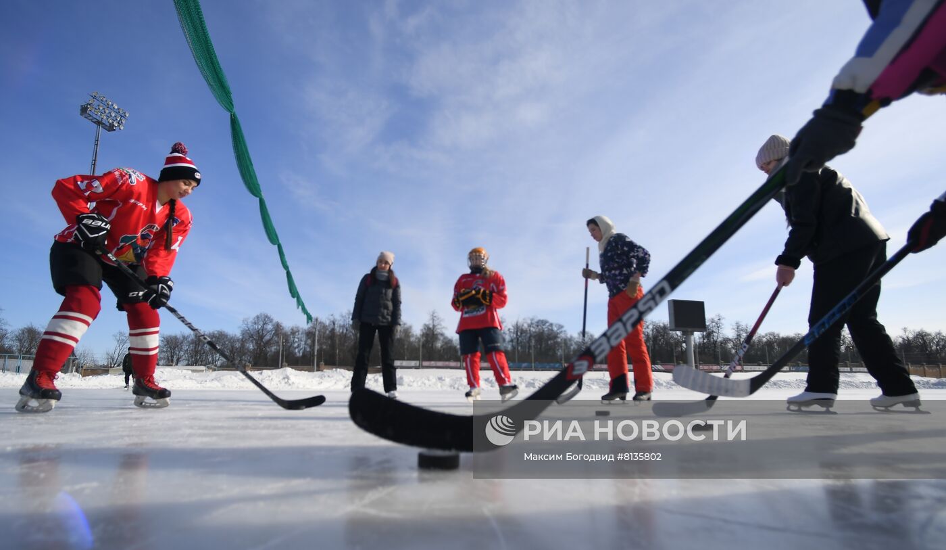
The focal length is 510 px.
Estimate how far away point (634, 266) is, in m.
3.517
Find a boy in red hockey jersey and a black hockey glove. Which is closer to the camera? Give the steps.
Boy in red hockey jersey: pixel (84, 268), depth: about 261.7 cm
Black hockey glove: pixel (821, 141), depth: about 138.1 cm
Compare the depths: 138.1 < 261.7
Closer to the camera: black hockey glove
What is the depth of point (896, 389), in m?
2.742
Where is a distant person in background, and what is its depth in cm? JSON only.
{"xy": [835, 277], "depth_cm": 274.6}
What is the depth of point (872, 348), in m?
2.679
